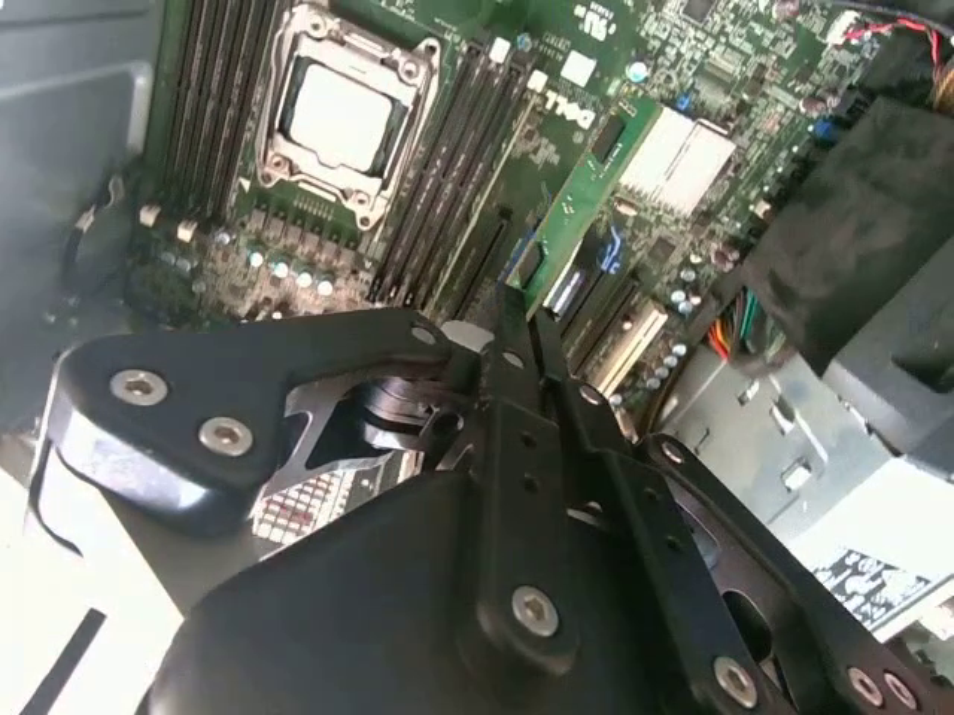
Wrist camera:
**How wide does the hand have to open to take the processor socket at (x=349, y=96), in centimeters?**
The estimated width of the processor socket at (x=349, y=96) is 7.7 centimeters.

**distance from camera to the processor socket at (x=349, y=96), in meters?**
Looking through the camera, the processor socket at (x=349, y=96) is about 0.282 meters away.

